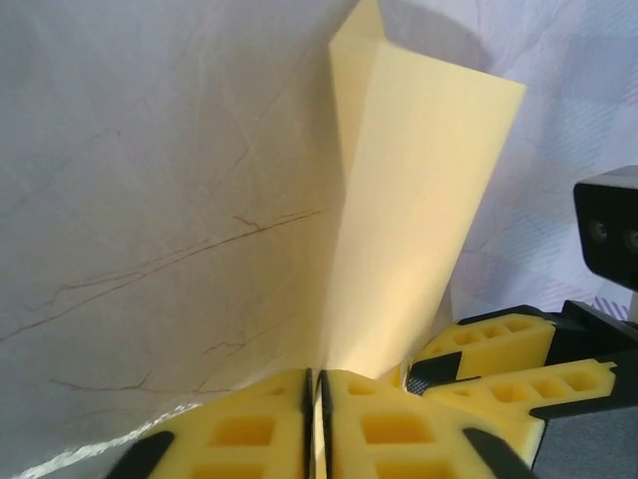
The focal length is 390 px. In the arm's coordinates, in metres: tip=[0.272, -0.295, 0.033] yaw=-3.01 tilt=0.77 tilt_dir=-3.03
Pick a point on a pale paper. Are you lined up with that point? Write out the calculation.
Pale paper: pixel (426, 135)
Going straight down, the gripper lands at: (274, 356)
Error right in the picture ≈ 0.056 m
Error up in the picture ≈ 0.049 m
Picture right, in the arm's axes = (cos(yaw), sin(yaw)) = (cos(-3.01), sin(-3.01)) = (-0.991, -0.131)
Picture up, in the arm's axes = (-sin(yaw), cos(yaw)) = (0.131, -0.991)
Move = error right × picture right + error up × picture up = 0.056 × (-0.991, -0.131) + 0.049 × (0.131, -0.991) = (-0.049, -0.056) m
New position = tip + move = (0.272, -0.295) + (-0.049, -0.056) = (0.223, -0.351) m
Distance to move = √((-0.049)² + (-0.056)²) = 0.074 m
Lined up (within 0.02 m)? 0.074 ≥ 0.02, so no
